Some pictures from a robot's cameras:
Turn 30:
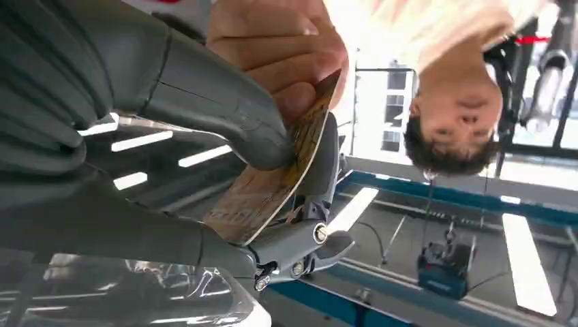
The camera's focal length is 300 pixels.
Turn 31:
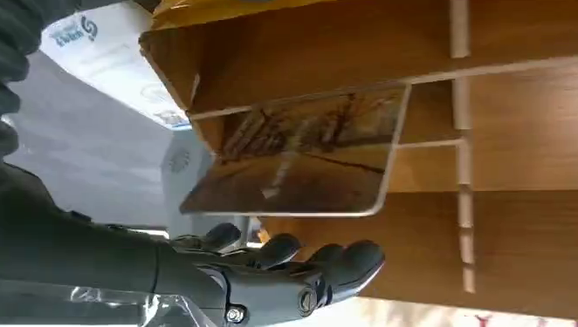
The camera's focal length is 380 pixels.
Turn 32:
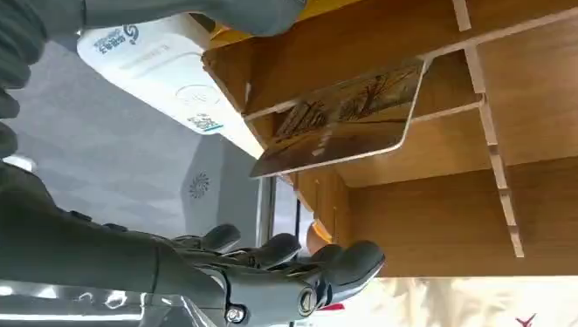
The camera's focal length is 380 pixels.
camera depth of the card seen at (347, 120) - 13 cm
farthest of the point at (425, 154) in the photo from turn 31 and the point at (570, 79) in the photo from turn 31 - the point at (425, 154) in the photo from turn 31
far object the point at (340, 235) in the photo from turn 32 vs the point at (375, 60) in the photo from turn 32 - the point at (340, 235) in the photo from turn 32
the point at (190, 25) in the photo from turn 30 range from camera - 92 cm
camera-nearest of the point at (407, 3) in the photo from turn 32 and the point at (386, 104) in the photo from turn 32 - the point at (386, 104) in the photo from turn 32
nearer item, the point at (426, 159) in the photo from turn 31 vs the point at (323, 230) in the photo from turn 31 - the point at (426, 159) in the photo from turn 31
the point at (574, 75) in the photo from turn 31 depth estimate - 15 cm
